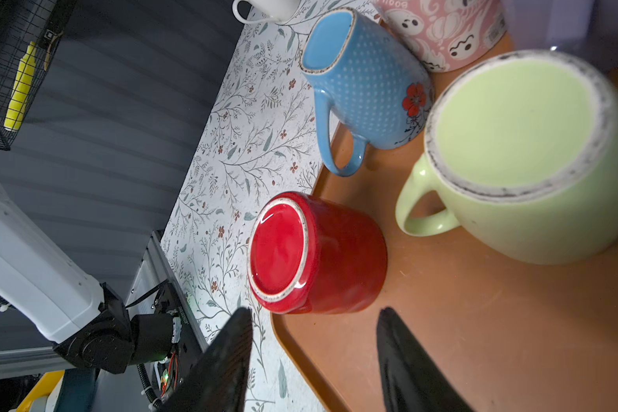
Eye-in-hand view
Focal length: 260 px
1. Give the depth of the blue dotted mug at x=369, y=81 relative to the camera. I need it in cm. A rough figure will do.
19cm.
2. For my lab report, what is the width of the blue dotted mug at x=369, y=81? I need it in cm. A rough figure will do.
8cm.
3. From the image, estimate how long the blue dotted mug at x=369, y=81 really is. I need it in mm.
118mm.
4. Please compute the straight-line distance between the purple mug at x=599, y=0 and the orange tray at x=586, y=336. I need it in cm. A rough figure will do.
16cm.
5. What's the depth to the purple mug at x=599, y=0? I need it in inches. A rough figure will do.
5in.
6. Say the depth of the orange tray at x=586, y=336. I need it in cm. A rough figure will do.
14cm.
